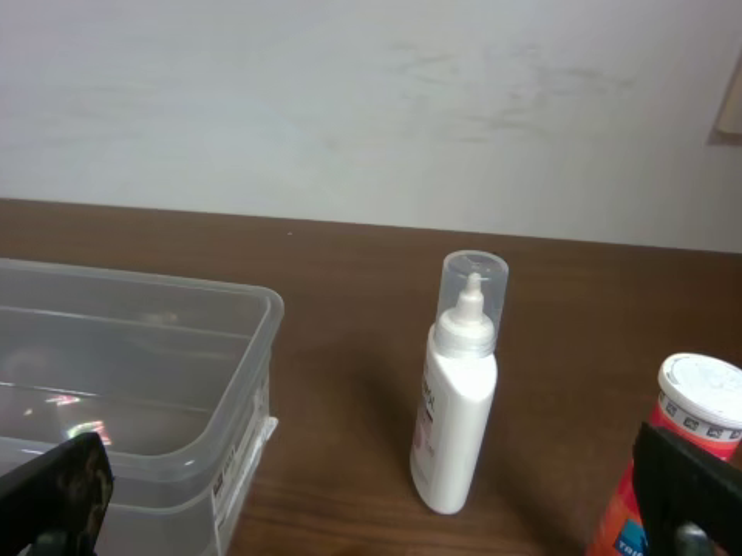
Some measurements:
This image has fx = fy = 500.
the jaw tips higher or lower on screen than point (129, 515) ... higher
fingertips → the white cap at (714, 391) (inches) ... 5.8
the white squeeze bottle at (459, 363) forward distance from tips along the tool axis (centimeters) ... 12.7
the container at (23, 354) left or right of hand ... left
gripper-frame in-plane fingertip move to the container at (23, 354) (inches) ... left: 8.6; down: 4.4
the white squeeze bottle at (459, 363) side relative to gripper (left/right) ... right
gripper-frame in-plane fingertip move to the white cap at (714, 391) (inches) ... right: 4.9; down: 1.4
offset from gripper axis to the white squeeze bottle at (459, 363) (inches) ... right: 2.0; down: 2.6
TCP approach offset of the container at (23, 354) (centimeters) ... 20.4
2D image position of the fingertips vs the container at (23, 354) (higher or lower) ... lower
